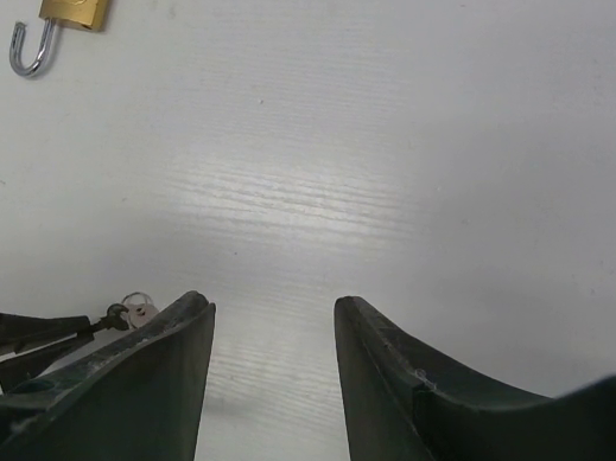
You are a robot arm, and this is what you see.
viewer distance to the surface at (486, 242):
267 mm.
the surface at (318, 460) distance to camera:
279 mm.
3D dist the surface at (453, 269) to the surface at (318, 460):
140 mm.
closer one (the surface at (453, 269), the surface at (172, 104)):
The surface at (453, 269).
